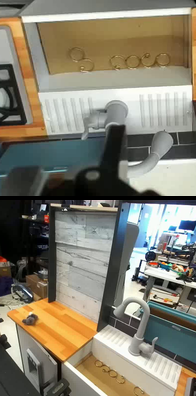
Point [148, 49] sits 0.817 m from the camera.
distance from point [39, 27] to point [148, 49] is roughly 0.242 m
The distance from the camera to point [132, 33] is 0.803 m.
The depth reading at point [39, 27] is 0.824 m.
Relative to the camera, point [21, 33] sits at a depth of 0.769 m.
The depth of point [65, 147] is 0.823 m.
